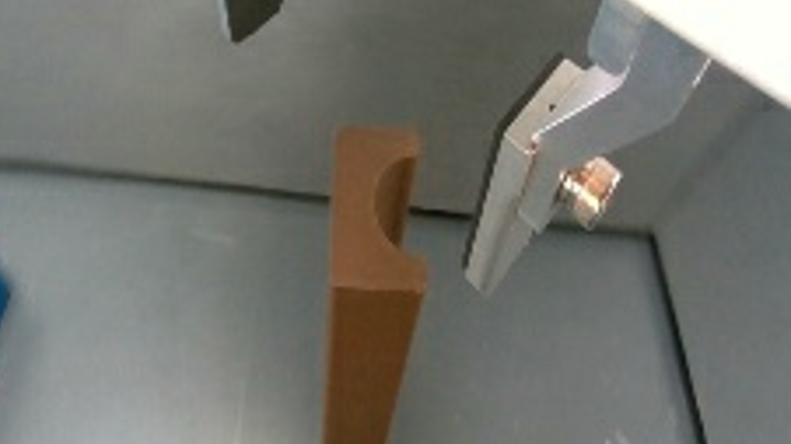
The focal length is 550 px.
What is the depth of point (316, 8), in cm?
33.2
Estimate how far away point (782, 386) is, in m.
0.273
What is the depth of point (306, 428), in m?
0.293
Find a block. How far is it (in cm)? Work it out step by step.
Location: (379, 291)
Edges: (331, 307), (419, 311)
Size in the image = √((419 − 331)² + (311 − 307)²) = 88 px
True size ≈ 2.6 cm
Distance from the camera = focal length × true size / size in the image = 550 × 2.6 / 88 = 16.2 cm
